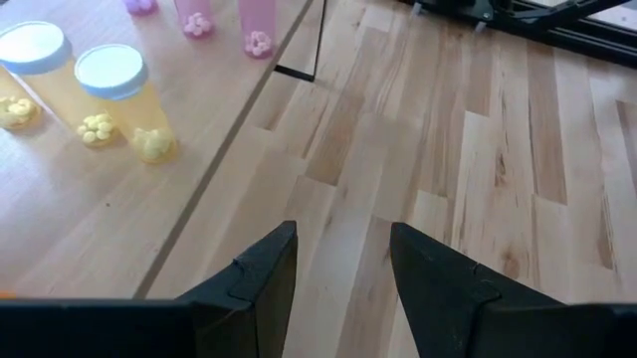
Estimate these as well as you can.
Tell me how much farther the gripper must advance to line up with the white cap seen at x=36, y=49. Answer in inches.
~1.8 inches
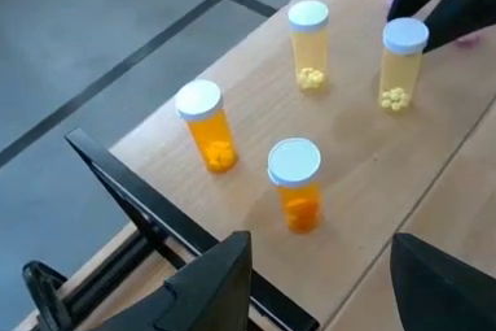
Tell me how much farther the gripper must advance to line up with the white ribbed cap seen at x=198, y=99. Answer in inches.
~5.4 inches
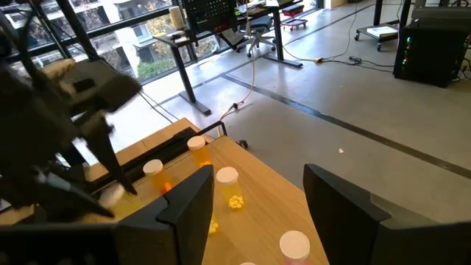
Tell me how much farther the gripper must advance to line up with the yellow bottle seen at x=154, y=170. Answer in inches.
~7.8 inches
